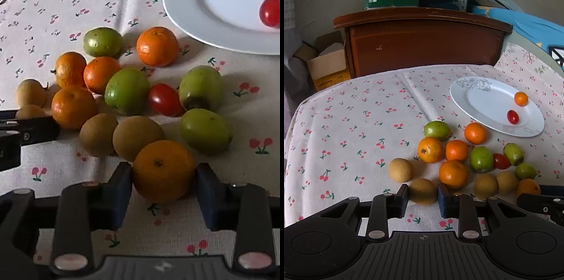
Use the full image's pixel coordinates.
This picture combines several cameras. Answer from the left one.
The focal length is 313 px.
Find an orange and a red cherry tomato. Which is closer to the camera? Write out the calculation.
Orange: pixel (163, 170), depth ≈ 13.6 cm
Red cherry tomato: pixel (273, 11), depth ≈ 21.6 cm
Comparison: 13.6 < 21.6
Closer: orange
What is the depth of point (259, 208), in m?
0.080
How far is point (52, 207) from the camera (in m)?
0.087
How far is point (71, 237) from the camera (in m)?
0.066
